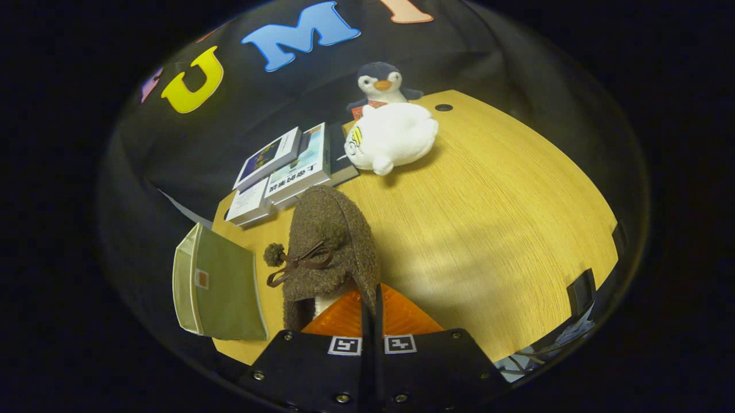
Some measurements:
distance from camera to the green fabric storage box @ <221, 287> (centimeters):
24.3
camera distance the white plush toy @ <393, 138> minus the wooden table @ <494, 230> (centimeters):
5.6
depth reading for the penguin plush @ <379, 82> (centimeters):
30.4
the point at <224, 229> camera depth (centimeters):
52.9
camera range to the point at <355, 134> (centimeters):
33.7
